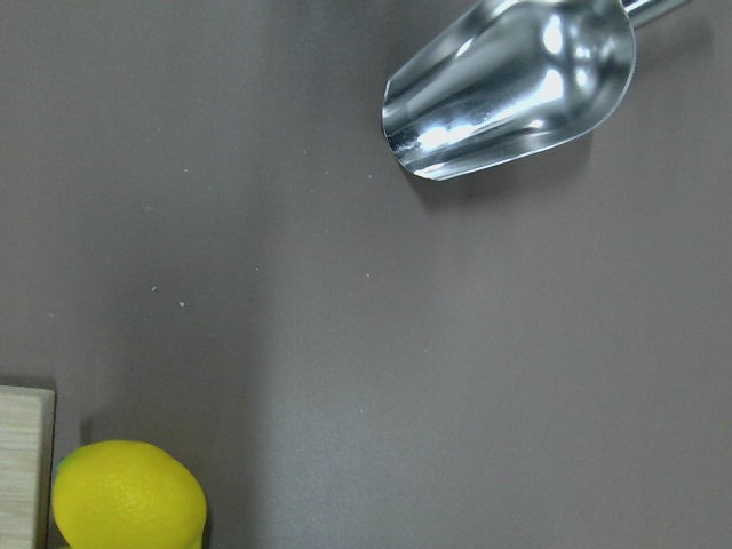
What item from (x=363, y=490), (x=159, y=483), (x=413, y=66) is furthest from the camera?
(x=363, y=490)

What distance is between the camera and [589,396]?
0.352 metres

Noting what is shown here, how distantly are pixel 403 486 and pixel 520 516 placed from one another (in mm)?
82

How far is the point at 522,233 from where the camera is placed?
1.137 feet

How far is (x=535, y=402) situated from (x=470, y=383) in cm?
4.6

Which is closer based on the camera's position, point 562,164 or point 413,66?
point 413,66

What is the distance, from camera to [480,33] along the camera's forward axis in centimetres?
31.2

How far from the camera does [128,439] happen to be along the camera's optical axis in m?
0.334

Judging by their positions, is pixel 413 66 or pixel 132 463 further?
pixel 413 66

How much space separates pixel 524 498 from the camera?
0.351 m

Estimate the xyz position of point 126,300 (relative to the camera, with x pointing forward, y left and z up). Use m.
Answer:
(0.333, 0.152, -0.017)

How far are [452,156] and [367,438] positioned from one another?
0.616 ft

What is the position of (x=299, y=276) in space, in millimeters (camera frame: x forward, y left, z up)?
(338, 44, -2)

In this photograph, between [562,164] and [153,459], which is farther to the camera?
[562,164]

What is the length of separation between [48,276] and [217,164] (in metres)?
0.126

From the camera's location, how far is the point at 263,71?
335mm

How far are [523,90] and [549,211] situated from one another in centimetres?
7.9

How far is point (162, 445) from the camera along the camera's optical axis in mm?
335

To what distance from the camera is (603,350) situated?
352mm

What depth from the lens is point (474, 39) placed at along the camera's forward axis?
0.313 meters

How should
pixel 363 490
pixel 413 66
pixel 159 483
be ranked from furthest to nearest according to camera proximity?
1. pixel 363 490
2. pixel 413 66
3. pixel 159 483

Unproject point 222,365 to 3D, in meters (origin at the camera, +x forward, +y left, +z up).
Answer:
(0.337, 0.092, -0.059)

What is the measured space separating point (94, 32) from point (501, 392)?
346 millimetres
